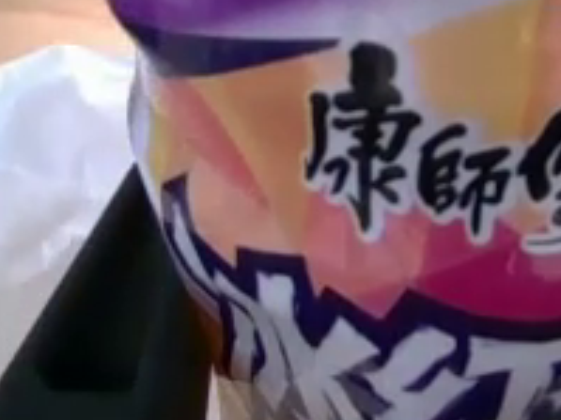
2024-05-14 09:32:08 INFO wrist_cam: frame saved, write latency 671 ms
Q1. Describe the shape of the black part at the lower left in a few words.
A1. a wedge, narrowing upwards

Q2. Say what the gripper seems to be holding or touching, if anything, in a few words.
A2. a bottle, it seems

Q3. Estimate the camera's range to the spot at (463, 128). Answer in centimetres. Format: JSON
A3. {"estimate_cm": 6.5}

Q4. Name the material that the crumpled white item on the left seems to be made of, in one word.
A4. plastic

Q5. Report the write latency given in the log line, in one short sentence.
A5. The write latency was 671 ms.

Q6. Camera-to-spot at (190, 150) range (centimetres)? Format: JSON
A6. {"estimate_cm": 7.7}

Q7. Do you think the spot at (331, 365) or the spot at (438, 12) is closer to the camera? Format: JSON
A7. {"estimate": "spot at (438, 12)"}

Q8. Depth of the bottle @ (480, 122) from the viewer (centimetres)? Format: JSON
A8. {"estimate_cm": 6.5}

